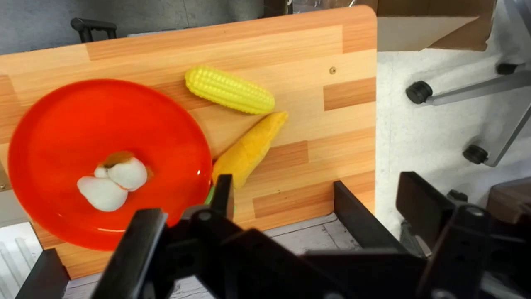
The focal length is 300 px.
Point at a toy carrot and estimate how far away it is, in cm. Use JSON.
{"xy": [251, 150], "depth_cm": 31.3}
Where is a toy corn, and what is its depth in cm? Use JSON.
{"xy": [230, 91], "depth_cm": 28.5}
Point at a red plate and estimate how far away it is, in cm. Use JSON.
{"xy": [104, 116], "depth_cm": 29.6}
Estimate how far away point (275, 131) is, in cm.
31.7
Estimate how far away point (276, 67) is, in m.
0.315
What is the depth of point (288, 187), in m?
0.367
